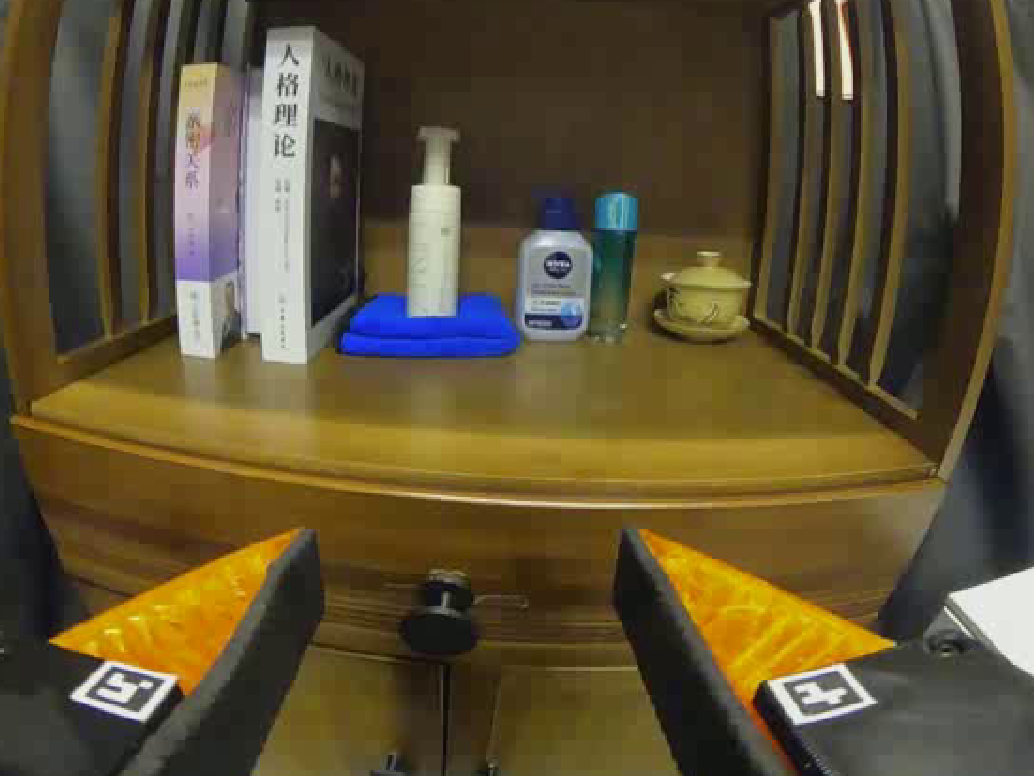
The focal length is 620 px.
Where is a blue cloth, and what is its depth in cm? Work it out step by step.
Location: (475, 332)
Edge pixels: (347, 325), (513, 325)
Size in pixels = 513 - 347 = 166 px
True size: about 12.2 cm
Distance from the camera = focal length * true size / size in pixels = 620 * 12.2 / 166 = 45.6 cm
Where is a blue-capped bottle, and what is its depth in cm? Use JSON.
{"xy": [616, 210], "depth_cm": 48.4}
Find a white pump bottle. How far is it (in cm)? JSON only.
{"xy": [434, 228], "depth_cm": 49.1}
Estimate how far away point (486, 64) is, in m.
0.564
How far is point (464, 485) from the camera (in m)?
0.271
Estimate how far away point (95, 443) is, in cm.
27.5
